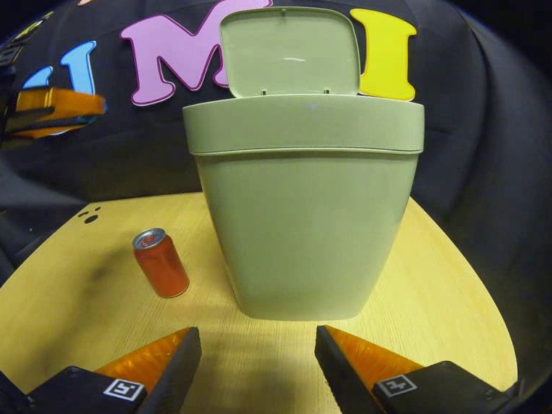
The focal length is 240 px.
Looking through the camera, the surface at (308, 102) is about 5 in away.
The surface at (248, 58) has a depth from the camera of 11 in.
From the viewpoint of this photo, the surface at (218, 283) is 13 in away.
